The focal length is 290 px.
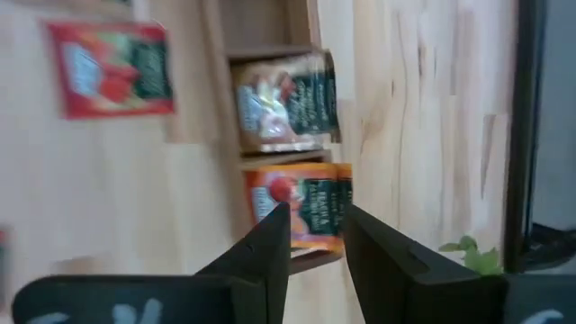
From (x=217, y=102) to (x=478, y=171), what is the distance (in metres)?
0.319

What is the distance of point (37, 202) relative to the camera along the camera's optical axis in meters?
0.206

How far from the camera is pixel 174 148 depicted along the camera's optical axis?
23.3 centimetres

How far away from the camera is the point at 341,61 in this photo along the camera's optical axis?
274 mm

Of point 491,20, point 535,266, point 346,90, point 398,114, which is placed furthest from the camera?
point 535,266

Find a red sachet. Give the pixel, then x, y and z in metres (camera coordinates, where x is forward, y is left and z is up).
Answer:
(113,72), at (0.208, 0.126, 0.066)

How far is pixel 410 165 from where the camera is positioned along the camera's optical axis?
0.319 m

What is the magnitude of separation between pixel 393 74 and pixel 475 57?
11.6 centimetres

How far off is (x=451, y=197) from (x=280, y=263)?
13.15 inches

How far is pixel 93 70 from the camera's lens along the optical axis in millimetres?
204

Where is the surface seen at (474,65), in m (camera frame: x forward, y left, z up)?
(0.331, -0.212, 0.113)

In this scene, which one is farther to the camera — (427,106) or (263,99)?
(427,106)

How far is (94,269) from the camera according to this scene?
0.224 m

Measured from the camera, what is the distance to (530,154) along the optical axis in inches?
14.06

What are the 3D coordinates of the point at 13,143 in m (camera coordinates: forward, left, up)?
(0.197, 0.188, 0.014)

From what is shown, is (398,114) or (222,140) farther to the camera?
(398,114)

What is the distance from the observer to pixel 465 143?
34.2 centimetres

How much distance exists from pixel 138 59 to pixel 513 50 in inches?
16.10
